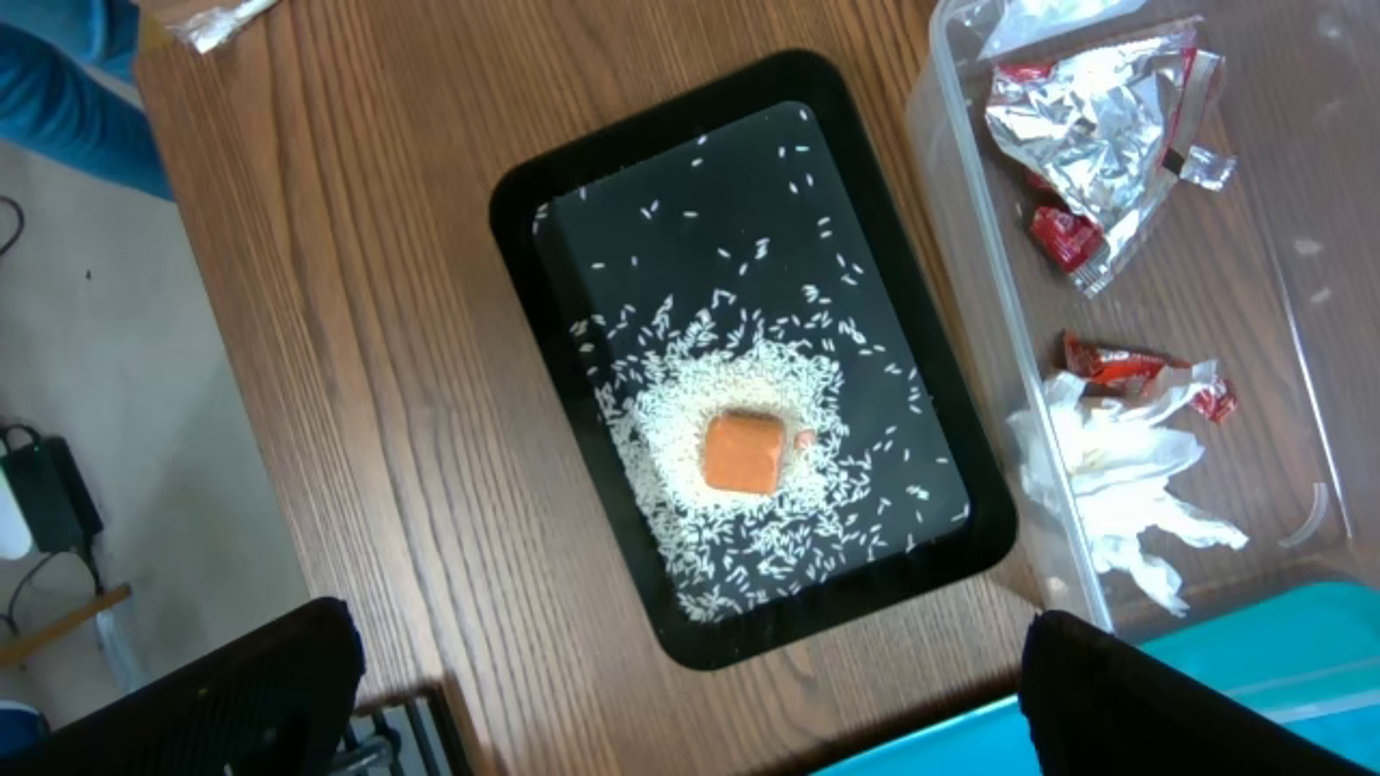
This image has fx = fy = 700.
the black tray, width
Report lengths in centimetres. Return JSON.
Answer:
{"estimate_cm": 20.0}
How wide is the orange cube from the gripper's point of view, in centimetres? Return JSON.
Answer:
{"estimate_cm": 3.8}
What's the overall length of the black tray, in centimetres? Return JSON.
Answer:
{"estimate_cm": 29.0}
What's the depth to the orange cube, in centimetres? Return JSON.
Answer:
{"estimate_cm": 35.5}
